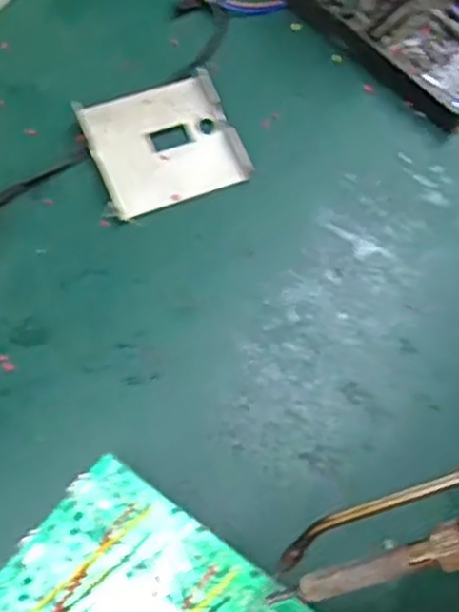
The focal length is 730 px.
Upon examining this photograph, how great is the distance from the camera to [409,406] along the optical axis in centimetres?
32.4

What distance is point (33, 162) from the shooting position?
1.201ft

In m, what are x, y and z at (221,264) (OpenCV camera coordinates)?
(-0.004, -0.020, 0.352)

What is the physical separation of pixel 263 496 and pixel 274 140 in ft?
0.585

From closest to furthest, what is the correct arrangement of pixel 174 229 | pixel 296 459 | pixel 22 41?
pixel 296 459 → pixel 174 229 → pixel 22 41

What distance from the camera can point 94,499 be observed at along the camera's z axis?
26.3 cm

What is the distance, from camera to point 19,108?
1.235ft

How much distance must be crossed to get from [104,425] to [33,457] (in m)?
0.031

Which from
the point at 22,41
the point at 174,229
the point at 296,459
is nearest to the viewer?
the point at 296,459

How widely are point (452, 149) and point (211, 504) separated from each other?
0.220 metres

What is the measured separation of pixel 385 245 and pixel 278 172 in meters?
0.065

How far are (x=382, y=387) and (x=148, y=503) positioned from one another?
4.79 inches

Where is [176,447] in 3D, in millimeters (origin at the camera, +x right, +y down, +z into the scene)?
(-23, 61, 317)

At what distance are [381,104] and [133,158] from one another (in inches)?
5.44

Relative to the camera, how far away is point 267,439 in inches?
12.58

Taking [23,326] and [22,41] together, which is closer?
[23,326]

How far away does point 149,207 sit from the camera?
0.354 meters

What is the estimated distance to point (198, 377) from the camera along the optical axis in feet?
1.071

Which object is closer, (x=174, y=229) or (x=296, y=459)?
(x=296, y=459)

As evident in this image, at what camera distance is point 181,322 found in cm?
33.7

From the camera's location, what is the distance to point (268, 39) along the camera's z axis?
0.399 m

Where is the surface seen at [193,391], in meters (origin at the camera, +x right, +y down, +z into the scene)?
(-0.016, 0.038, 0.324)
